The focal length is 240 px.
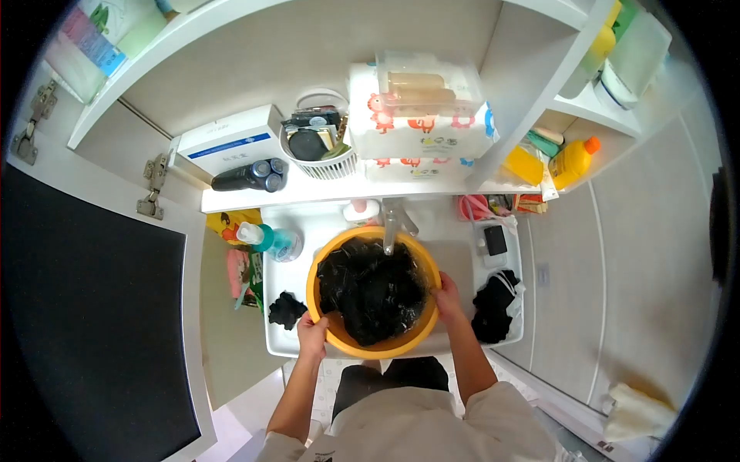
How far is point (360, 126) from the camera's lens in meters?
0.213

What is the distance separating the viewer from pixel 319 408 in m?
1.235

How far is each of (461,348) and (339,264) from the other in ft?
1.199

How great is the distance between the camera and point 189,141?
11.69 inches

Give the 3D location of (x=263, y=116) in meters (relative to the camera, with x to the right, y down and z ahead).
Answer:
(-0.139, -0.152, 0.284)

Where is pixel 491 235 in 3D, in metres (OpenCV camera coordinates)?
(0.380, 0.029, 0.632)

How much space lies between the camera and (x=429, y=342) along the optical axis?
662 mm

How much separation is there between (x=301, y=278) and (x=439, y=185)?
1.718 ft

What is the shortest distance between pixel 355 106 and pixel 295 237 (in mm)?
522

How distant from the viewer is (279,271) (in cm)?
69.9

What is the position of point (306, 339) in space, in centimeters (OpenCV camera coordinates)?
(-12.9, 25.8, 48.6)

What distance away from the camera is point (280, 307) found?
66.6 centimetres

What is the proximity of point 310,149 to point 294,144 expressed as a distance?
0.024m

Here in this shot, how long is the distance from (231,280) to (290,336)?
466 mm

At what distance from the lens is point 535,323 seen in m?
0.533

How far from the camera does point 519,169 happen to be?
0.324 meters

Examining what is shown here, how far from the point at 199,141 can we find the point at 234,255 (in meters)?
0.811

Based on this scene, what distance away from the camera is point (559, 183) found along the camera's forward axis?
0.308 meters
